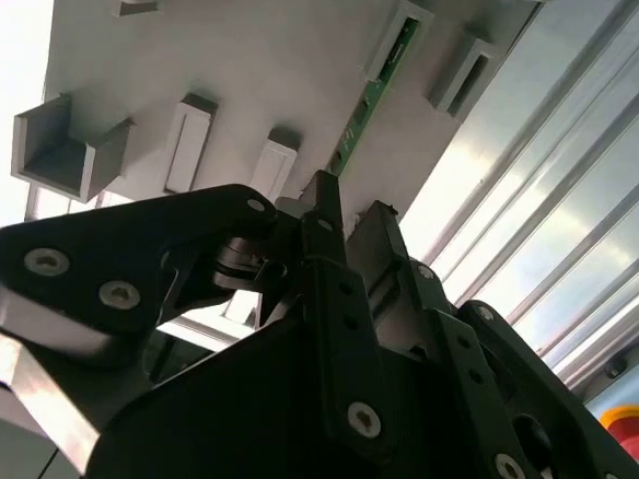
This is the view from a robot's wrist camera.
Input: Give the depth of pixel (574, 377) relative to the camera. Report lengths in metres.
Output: 0.327 metres.
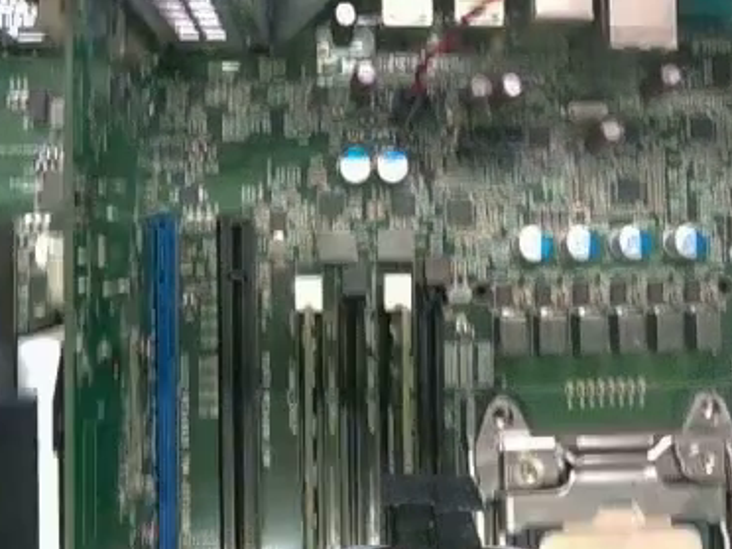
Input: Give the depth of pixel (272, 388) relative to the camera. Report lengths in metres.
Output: 0.202 metres.
